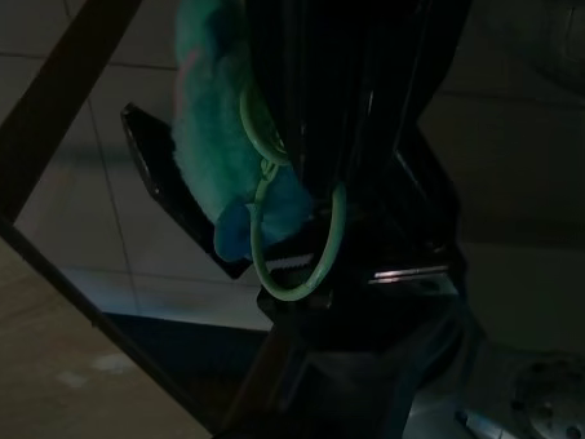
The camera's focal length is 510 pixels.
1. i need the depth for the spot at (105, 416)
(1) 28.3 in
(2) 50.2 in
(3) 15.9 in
3
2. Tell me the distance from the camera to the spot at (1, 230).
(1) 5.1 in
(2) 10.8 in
2
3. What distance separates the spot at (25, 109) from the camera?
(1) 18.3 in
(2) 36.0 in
1
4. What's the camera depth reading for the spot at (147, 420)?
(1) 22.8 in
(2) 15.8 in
2
